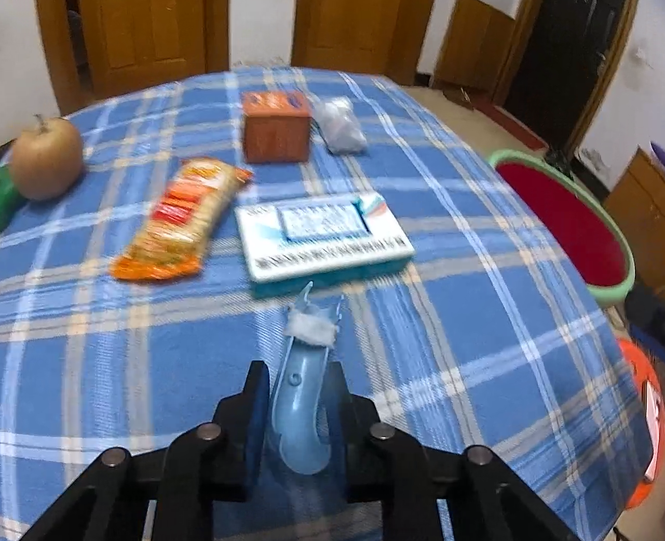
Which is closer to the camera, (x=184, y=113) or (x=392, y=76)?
(x=184, y=113)

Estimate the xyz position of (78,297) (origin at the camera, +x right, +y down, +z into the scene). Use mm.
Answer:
(-141, 13, 137)

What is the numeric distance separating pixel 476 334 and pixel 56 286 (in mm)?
250

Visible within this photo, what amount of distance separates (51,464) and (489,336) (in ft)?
0.792

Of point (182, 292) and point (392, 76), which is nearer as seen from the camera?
point (182, 292)

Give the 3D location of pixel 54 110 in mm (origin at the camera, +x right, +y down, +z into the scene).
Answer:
(-1434, -899, 1044)

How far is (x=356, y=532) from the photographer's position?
0.319 ft

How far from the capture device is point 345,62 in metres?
1.920

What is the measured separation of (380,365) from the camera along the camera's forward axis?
0.147m

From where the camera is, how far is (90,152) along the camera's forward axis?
0.723 feet

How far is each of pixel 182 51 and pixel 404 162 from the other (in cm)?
188.9

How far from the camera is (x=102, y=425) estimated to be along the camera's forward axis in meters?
0.102

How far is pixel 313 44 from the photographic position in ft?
5.638

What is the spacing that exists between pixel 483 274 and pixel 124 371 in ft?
0.712

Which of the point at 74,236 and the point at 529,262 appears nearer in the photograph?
the point at 74,236

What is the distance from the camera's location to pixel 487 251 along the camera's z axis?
0.698 feet

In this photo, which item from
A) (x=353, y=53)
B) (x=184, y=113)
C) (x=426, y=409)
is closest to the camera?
(x=426, y=409)

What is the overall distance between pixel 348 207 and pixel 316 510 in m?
0.156

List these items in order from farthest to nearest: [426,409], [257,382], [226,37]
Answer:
[226,37], [426,409], [257,382]

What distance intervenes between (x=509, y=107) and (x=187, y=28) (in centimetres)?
265.8

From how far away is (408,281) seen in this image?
181 mm

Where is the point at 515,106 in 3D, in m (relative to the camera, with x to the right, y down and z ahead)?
(1.697, -1.492, 2.281)

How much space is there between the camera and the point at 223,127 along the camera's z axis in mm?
259
